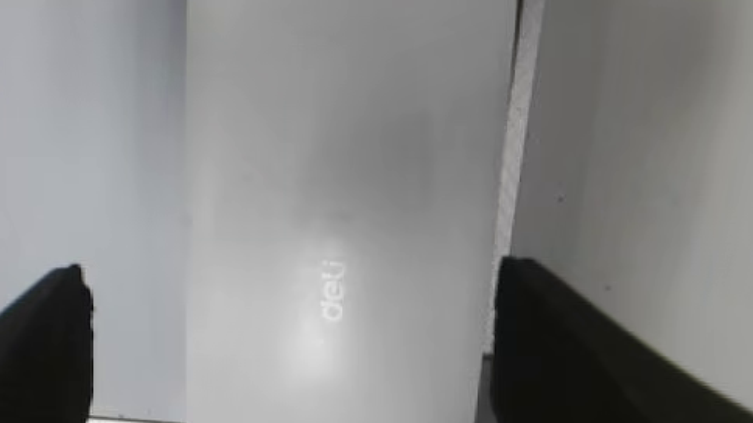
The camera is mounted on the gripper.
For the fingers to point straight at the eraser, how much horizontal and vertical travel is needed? 0.4 in to the right and 0.1 in up
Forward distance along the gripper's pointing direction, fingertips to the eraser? 1.3 in
